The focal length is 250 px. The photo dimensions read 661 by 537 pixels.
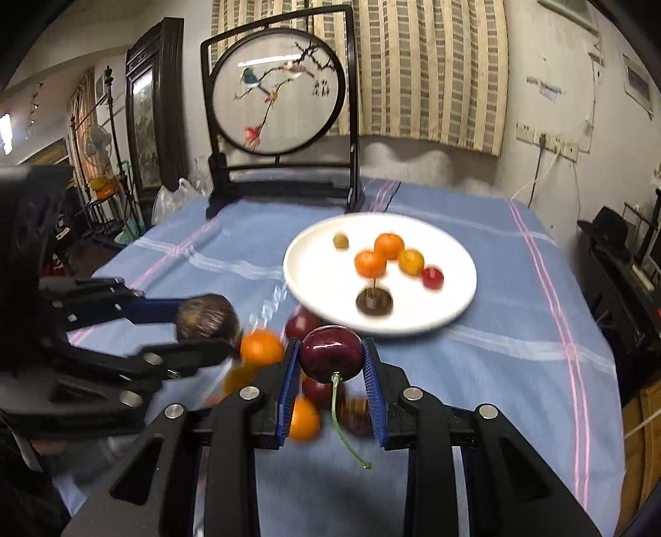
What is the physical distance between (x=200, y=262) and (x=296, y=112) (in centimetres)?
34.4

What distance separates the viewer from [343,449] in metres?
0.17

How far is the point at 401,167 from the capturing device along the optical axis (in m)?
1.04

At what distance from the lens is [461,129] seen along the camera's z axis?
0.72m

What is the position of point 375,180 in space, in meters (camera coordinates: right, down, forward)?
(0.119, -0.277, 0.656)

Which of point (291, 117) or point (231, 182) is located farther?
point (231, 182)

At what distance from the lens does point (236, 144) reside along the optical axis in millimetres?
473

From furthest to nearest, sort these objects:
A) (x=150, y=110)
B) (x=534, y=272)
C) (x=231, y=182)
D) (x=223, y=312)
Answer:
(x=150, y=110), (x=231, y=182), (x=534, y=272), (x=223, y=312)

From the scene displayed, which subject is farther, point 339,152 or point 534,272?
point 339,152

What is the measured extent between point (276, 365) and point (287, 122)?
1.643ft

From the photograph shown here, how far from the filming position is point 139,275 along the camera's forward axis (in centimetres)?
37.0

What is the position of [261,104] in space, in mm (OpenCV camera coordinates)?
(-146, -362, 416)

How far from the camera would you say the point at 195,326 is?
0.13 m

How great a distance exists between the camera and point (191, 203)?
0.61 metres

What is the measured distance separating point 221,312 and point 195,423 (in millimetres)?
82

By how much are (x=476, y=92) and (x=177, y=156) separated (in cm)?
165.8

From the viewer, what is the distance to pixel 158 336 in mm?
265

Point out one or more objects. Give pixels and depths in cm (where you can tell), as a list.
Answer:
- blue desk [517,372]: 20.5 cm
- white plate [450,306]
- wrinkly dark fruit [207,316]: 13.4 cm
- dark red cherry [331,353]: 10.3 cm
